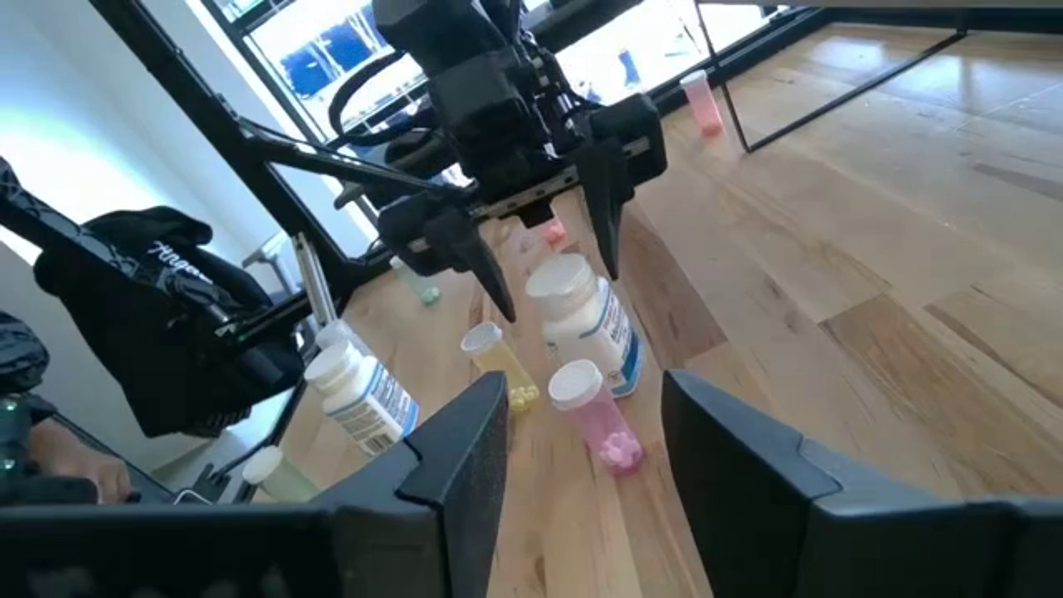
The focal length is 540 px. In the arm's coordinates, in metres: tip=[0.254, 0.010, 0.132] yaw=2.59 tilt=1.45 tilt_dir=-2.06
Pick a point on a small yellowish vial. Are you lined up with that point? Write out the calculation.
Small yellowish vial: pixel (490, 352)
Spot straight below the gripper: below the image
Offset right in the image ≈ -0.096 m
Offset up in the image ≈ 0.194 m
Image right, in the arm's axes = (cos(yaw), sin(yaw)) = (cos(2.59), sin(2.59)) = (-0.852, 0.524)
Image up, in the arm's axes = (-sin(yaw), cos(yaw)) = (-0.524, -0.852)
Move = offset right × image right + offset up × image up = -0.096 × (-0.852, 0.524) + 0.194 × (-0.524, -0.852) = (-0.020, -0.216) m
New position = tip + move = (0.254, 0.010) + (-0.020, -0.216) = (0.234, -0.206) m
Length of the move = √((-0.020)² + (-0.216)²) = 0.217 m
Lined up (within 0.02 m)? 0.217 ≥ 0.02, so no
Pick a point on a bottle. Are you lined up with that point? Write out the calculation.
Bottle: pixel (580, 324)
Spot straight below the gripper: below the image
Offset right in the image ≈ -0.030 m
Offset up in the image ≈ 0.160 m
Image right, in the arm's axes = (cos(yaw), sin(yaw)) = (cos(2.59), sin(2.59)) = (-0.852, 0.524)
Image up, in the arm's axes = (-sin(yaw), cos(yaw)) = (-0.524, -0.852)
Move = offset right × image right + offset up × image up = -0.030 × (-0.852, 0.524) + 0.160 × (-0.524, -0.852) = (-0.058, -0.152) m
New position = tip + move = (0.254, 0.010) + (-0.058, -0.152) = (0.196, -0.142) m
Length of the move = √((-0.058)² + (-0.152)²) = 0.163 m
Lined up (within 0.02 m)? 0.163 ≥ 0.02, so no
